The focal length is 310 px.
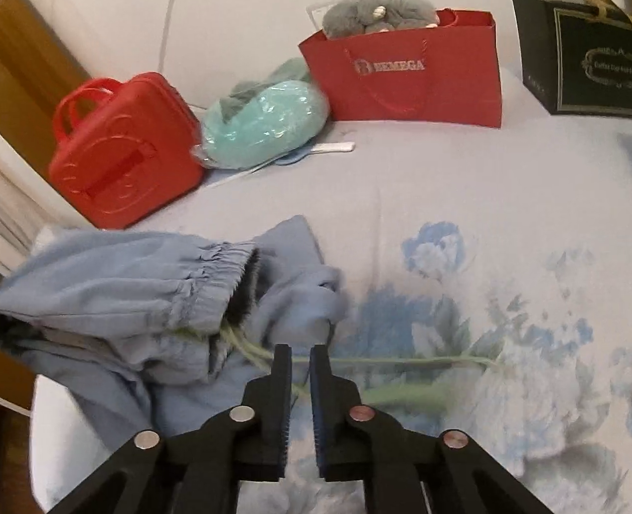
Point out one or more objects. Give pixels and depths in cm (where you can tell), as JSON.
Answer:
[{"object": "light green drawstring", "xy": [424, 361], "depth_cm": 22.2}, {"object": "grey plush", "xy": [374, 10]}, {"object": "white floral bedsheet", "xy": [523, 234], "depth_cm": 24.8}]

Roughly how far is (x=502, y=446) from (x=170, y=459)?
0.709 ft

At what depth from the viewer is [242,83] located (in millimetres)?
501

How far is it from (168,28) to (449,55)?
0.65 metres

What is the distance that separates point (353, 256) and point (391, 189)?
0.10 m

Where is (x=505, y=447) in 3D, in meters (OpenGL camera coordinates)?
(0.140, -0.133, -0.156)

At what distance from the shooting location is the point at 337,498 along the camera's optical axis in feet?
0.58

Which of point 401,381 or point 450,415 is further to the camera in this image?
point 401,381

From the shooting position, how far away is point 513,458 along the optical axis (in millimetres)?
148

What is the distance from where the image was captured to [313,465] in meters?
0.20

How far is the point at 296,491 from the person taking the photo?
0.622ft

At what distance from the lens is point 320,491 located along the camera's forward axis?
185 millimetres

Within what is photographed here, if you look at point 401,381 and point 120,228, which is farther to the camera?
point 120,228

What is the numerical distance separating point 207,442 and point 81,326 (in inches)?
7.33

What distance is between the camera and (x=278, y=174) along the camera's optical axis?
44.7 cm

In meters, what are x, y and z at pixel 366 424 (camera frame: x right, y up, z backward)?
(0.014, -0.044, -0.071)

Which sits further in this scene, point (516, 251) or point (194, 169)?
point (194, 169)

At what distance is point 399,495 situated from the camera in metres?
0.05
